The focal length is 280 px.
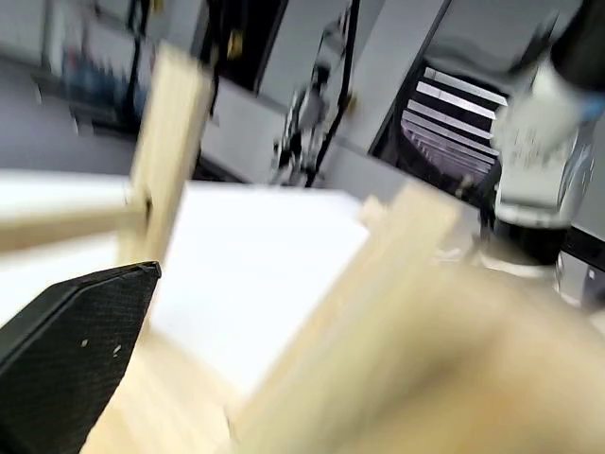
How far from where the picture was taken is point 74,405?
0.198 ft

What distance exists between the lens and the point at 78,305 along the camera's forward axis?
6.3cm

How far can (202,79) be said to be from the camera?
6.82 inches

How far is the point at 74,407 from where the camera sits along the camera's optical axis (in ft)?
0.20

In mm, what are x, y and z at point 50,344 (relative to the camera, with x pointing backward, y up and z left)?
(-55, -19, 49)

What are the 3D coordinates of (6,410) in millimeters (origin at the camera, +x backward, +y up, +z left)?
(-46, -27, 49)

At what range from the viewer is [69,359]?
0.197ft

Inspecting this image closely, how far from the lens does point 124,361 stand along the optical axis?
0.08 meters

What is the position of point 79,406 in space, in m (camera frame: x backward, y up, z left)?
(-0.062, -0.035, 0.049)

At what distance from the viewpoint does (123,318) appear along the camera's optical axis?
0.08 metres

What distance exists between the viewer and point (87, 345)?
6.5cm

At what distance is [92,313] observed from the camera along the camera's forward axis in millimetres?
67
